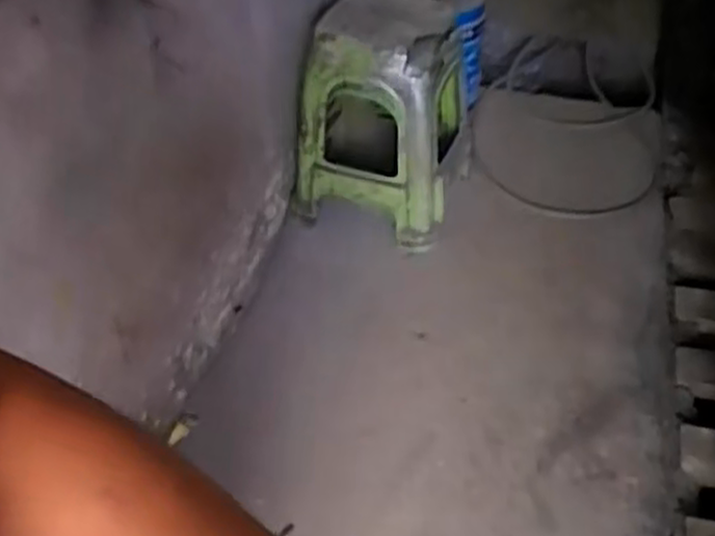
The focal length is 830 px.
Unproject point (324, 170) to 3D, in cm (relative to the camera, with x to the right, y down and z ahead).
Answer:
(-7.3, -21.8, 185.0)

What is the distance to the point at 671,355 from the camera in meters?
1.681

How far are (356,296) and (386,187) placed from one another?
0.815 ft

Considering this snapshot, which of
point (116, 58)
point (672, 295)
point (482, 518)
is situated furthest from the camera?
point (672, 295)

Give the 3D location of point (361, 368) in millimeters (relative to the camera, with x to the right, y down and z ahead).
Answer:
(8, 202, 1685)

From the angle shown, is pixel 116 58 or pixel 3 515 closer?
pixel 3 515

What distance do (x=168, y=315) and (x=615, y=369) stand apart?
2.936ft

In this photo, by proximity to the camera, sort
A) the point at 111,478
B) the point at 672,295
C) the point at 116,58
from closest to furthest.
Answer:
the point at 111,478
the point at 116,58
the point at 672,295

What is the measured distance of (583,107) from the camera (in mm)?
2253

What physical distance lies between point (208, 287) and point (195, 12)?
58.2 centimetres

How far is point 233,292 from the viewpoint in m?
1.782

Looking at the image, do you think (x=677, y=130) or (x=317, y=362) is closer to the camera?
(x=317, y=362)

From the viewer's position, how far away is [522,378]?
1.653 meters

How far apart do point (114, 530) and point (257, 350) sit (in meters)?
1.431

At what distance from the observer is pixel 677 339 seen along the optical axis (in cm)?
177.1

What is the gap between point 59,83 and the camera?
1021 millimetres

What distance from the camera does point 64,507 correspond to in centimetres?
33.1

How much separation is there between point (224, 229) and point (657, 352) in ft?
3.031

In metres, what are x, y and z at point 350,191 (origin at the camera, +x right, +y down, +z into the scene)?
(-0.015, -0.171, 1.845)

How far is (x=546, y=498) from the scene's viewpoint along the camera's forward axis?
148.1 cm

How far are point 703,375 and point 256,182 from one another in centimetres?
102.5

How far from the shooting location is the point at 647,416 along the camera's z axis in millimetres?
1589

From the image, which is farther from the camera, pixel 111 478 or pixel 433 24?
pixel 433 24
